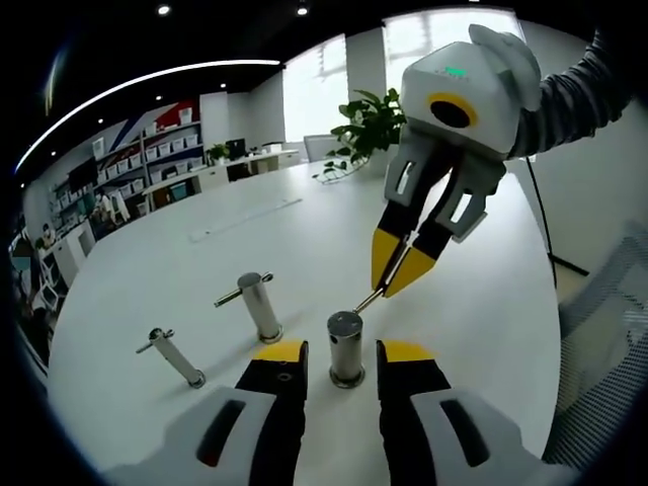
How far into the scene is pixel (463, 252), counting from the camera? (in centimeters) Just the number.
28.3
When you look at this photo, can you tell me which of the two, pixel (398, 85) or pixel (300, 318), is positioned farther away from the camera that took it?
pixel (398, 85)
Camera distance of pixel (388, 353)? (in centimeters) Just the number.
9.1
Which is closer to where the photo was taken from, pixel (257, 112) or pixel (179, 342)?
pixel (179, 342)
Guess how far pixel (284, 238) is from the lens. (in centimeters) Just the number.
35.5
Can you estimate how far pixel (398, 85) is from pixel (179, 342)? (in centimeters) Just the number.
304.0
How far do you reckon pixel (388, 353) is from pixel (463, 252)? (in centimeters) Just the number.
25.7
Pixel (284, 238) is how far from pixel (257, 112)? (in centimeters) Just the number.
562.2
